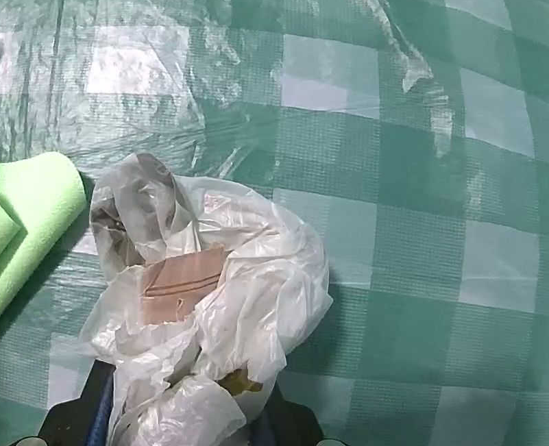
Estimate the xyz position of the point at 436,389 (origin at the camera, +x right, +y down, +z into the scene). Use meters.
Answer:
(0.061, 0.057, 0.137)

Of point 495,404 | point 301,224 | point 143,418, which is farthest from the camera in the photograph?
point 495,404

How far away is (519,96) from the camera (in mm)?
154

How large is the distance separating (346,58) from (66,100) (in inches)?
4.13

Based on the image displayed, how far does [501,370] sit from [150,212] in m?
0.138

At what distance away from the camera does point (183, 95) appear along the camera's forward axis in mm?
143

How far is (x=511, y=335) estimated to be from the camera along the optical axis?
0.462 feet

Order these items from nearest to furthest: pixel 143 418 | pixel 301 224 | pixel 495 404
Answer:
pixel 143 418
pixel 301 224
pixel 495 404

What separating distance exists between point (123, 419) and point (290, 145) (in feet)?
0.330

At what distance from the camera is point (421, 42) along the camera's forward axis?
153mm

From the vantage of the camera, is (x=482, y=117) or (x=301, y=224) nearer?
(x=301, y=224)

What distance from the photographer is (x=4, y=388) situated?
0.125 m

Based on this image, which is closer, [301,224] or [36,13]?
[301,224]

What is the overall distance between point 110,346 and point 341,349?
7.7 centimetres

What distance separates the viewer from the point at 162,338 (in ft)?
0.305

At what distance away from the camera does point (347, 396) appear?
135mm

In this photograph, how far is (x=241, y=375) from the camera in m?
0.090

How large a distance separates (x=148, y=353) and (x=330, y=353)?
68mm

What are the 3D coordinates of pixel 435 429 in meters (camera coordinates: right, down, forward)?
(0.063, 0.073, 0.135)

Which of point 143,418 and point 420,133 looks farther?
point 420,133

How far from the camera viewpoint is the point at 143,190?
0.340 ft

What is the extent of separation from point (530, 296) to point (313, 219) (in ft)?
0.308

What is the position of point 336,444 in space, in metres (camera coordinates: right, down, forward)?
(0.015, 0.044, 0.077)
